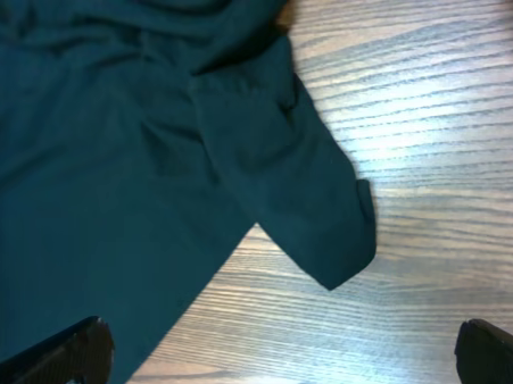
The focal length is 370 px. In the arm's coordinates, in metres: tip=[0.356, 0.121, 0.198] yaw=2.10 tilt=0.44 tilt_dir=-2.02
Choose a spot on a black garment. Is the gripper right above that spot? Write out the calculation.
Black garment: pixel (125, 135)
Spot straight below the gripper: (350, 232)
Error right in the picture ≈ -0.208 m
Error up in the picture ≈ 0.081 m
Picture right, in the arm's axes = (cos(yaw), sin(yaw)) = (cos(2.10), sin(2.10)) = (-0.505, 0.863)
Picture up, in the arm's axes = (-sin(yaw), cos(yaw)) = (-0.863, -0.505)
Move = error right × picture right + error up × picture up = -0.208 × (-0.505, 0.863) + 0.081 × (-0.863, -0.505) = (0.035, -0.220) m
Goal = tip + move = (0.356, 0.121) + (0.035, -0.220) = (0.391, -0.099) m
Distance to move = √(0.035² + (-0.220)²) = 0.223 m
Lined up (within 0.02 m)? 0.223 ≥ 0.02, so no
